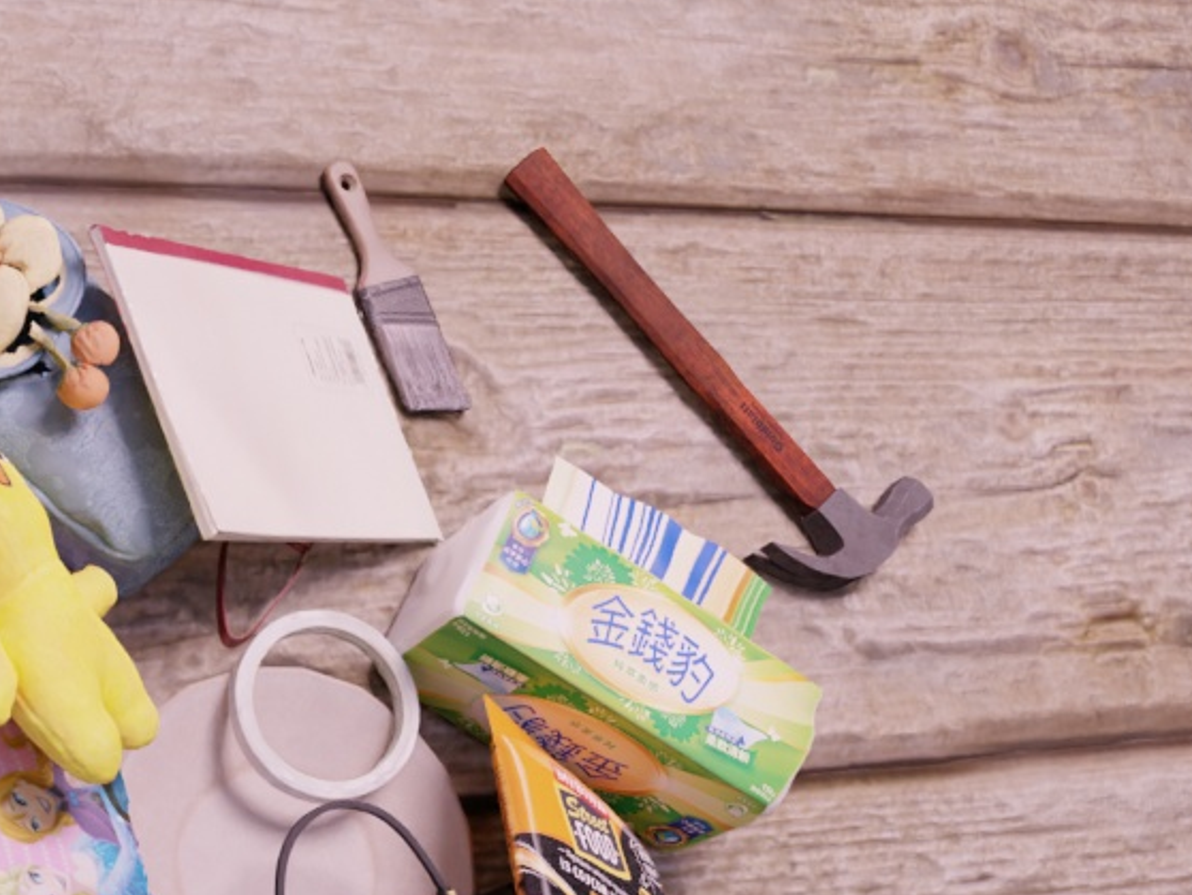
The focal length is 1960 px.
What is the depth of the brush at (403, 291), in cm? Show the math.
Edges: (333, 163), (444, 415)
Physical span across the line of sight ≈ 14.6 cm
Span in the image = sqrt((444 - 333)^2 + (415 - 163)^2) = 275 px
Depth = focal length * physical span / span in the image = 1960 * 14.6 / 275 = 104.1 cm
